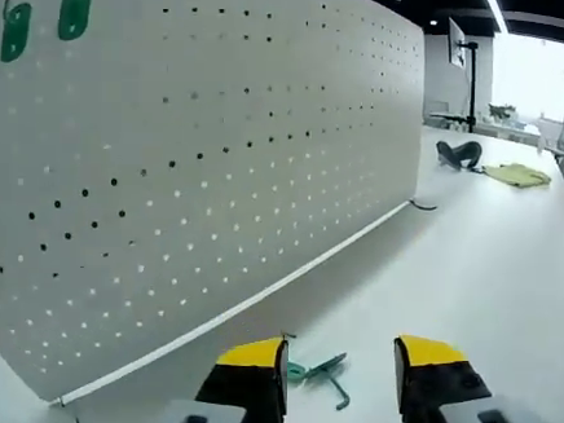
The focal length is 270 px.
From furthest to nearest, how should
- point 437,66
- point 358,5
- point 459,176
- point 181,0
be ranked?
point 437,66, point 459,176, point 358,5, point 181,0

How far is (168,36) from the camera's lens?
17.1 centimetres

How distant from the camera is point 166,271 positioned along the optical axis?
0.760 feet

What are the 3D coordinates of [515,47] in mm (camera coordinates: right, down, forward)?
(4305, -3307, 3094)

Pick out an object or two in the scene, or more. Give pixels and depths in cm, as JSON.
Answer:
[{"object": "green hook assembly", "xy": [318, 370], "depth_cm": 20.9}]

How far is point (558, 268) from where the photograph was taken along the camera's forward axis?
25.3cm

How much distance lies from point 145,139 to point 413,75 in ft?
1.476

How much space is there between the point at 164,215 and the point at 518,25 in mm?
6113

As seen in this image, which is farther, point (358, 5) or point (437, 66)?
point (437, 66)

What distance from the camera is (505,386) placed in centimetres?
14.5

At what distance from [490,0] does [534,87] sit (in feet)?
7.566

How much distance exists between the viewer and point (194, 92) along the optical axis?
0.204 m

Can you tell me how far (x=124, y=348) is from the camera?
0.694 ft

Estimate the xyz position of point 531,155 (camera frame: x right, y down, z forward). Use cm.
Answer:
(124.0, -29.5, 93.5)

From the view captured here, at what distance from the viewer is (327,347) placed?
242 millimetres

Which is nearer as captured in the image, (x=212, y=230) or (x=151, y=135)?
(x=151, y=135)

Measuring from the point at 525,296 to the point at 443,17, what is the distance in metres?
5.784

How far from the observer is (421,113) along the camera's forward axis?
467 millimetres
